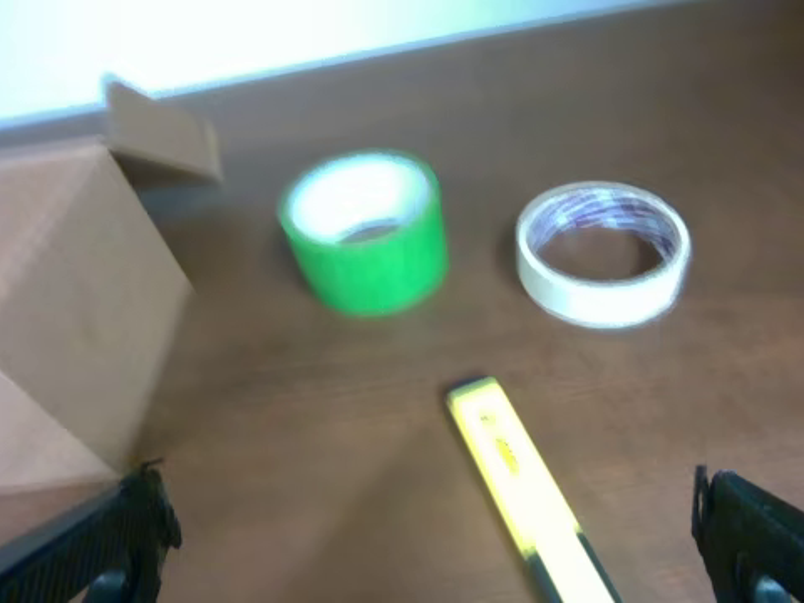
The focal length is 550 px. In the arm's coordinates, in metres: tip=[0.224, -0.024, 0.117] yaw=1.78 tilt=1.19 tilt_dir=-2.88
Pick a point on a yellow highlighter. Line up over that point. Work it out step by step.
Yellow highlighter: at (566, 570)
Going straight down, the gripper lands: below the picture
Error right in the picture ≈ 0.034 m
Error up in the picture ≈ 0.024 m
Picture right, in the arm's axes = (cos(yaw), sin(yaw)) = (cos(1.78), sin(1.78)) = (-0.208, 0.978)
Picture up, in the arm's axes = (-sin(yaw), cos(yaw)) = (-0.978, -0.208)
Move = error right · picture right + error up · picture up = 0.034 · (-0.208, 0.978) + 0.024 · (-0.978, -0.208) = (-0.031, 0.028) m
Target = tip + move = (0.224, -0.024) + (-0.031, 0.028) = (0.193, 0.004) m
Length of the move = √((-0.031)² + 0.028²) = 0.042 m
Lined up to begin with (within 0.02 m)? 0.042 ≥ 0.02, so no
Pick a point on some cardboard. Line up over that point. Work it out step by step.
Cardboard: at (49, 285)
Going straight down, the gripper lands: below the picture
Error right in the picture ≈ -0.167 m
Error up in the picture ≈ 0.116 m
Picture right, in the arm's axes = (cos(yaw), sin(yaw)) = (cos(1.78), sin(1.78)) = (-0.208, 0.978)
Picture up, in the arm's axes = (-sin(yaw), cos(yaw)) = (-0.978, -0.208)
Move = error right · picture right + error up · picture up = -0.167 · (-0.208, 0.978) + 0.116 · (-0.978, -0.208) = (-0.079, -0.187) m
Target = tip + move = (0.224, -0.024) + (-0.079, -0.187) = (0.145, -0.211) m
Length of the move = √((-0.079)² + (-0.187)²) = 0.203 m
Lined up to begin with (within 0.02 m)? 0.203 ≥ 0.02, so no
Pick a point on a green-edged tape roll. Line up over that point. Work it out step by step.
Green-edged tape roll: at (359, 210)
Going straight down, the gripper lands: below the picture
Error right in the picture ≈ -0.066 m
Error up in the picture ≈ 0.244 m
Picture right, in the arm's axes = (cos(yaw), sin(yaw)) = (cos(1.78), sin(1.78)) = (-0.208, 0.978)
Picture up, in the arm's axes = (-sin(yaw), cos(yaw)) = (-0.978, -0.208)
Move = error right · picture right + error up · picture up = -0.066 · (-0.208, 0.978) + 0.244 · (-0.978, -0.208) = (-0.225, -0.115) m
Target = tip + move = (0.224, -0.024) + (-0.225, -0.115) = (-0.001, -0.139) m
Length of the move = √((-0.225)² + (-0.115)²) = 0.253 m
Lined up to begin with (within 0.02 m)? 0.253 ≥ 0.02, so no
